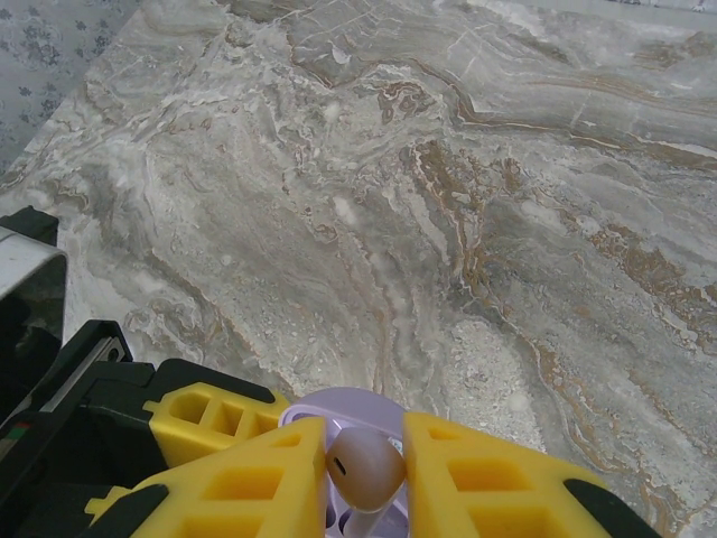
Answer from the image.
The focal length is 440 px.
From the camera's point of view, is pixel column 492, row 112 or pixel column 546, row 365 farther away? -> Pixel column 492, row 112 lies farther out.
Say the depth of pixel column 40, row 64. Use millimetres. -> Depth: 547 mm.
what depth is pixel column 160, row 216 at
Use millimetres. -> Pixel column 160, row 216 sits about 430 mm away.
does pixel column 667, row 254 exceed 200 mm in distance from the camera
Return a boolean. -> true
